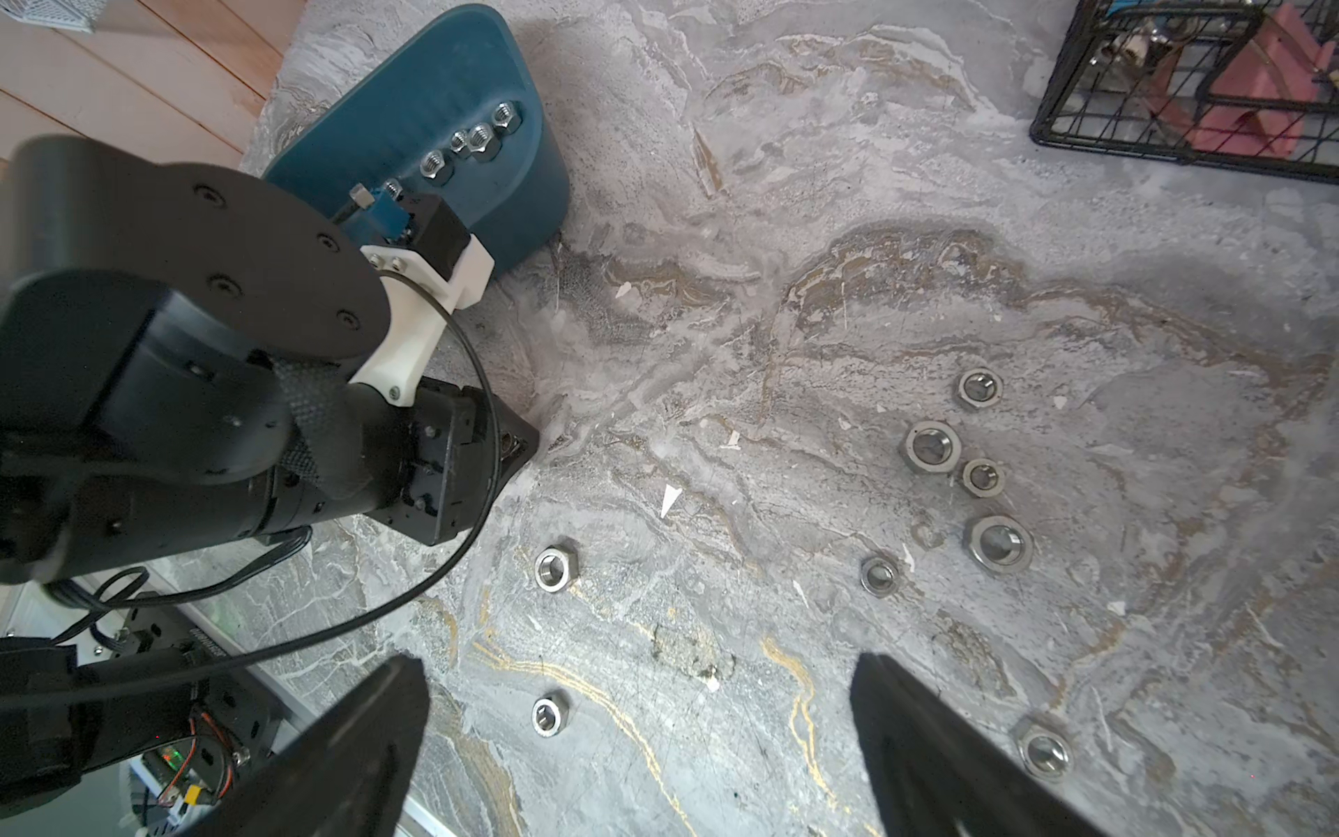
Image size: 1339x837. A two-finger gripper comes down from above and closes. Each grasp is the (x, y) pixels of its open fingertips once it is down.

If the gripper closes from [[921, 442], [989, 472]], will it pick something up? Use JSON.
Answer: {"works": false, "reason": "too_narrow"}

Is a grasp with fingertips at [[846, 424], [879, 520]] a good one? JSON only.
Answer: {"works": false, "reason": "misses"}

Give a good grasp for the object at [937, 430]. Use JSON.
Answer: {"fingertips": [[868, 428], [1052, 489]]}

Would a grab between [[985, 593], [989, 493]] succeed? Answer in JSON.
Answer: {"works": true}

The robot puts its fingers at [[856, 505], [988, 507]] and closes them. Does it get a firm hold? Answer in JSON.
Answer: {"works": false, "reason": "finger_hits_object"}

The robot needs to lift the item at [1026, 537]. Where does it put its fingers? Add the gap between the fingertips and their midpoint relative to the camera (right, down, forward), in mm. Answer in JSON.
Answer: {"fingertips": [[994, 490], [995, 598]], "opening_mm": 46, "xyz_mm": [167, 58, 220]}

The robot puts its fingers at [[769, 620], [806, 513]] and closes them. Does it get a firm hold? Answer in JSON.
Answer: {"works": false, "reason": "misses"}

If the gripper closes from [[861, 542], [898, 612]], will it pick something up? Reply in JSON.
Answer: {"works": true}

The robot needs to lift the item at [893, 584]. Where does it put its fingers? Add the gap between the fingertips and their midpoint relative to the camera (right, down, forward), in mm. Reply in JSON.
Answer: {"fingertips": [[854, 608], [902, 545]], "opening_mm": 38, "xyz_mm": [118, 77, 235]}

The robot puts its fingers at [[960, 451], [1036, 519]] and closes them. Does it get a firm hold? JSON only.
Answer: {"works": false, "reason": "misses"}

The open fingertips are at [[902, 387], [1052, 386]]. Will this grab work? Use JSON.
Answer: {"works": true}

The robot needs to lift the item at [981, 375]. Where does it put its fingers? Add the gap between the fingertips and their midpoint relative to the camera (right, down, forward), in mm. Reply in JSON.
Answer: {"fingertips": [[944, 361], [1008, 427]], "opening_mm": 41, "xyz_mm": [168, -9, 235]}

